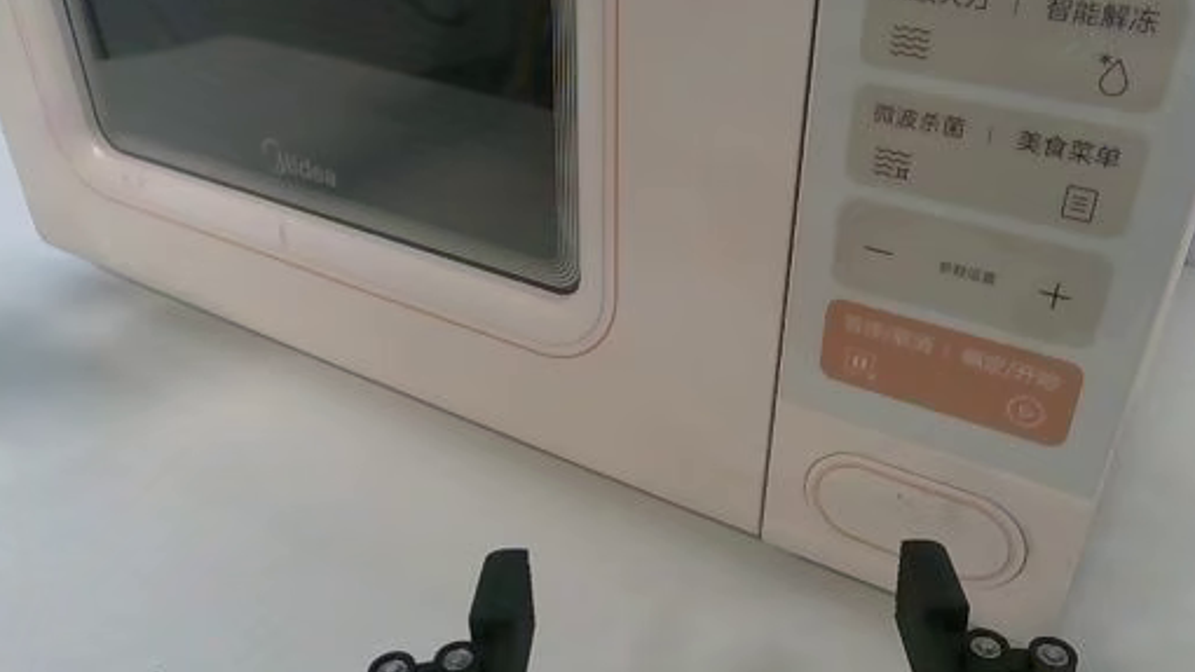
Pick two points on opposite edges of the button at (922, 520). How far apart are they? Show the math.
Actual span: about 5.8 cm
Opposite edges: (806, 478), (1024, 558)
Span in the image = sqrt((1024 - 806)^2 + (558 - 478)^2) = 232 px
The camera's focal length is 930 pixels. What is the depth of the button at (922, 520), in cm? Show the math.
Distance = focal length * actual span / span in the image = 930 * 5.8 / 232 = 23.2 cm
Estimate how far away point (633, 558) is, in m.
0.281
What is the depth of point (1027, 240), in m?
0.195
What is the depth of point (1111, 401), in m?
0.201
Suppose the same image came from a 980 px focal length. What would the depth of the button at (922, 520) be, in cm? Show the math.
Distance = focal length * actual span / span in the image = 980 * 5.8 / 232 = 24.5 cm
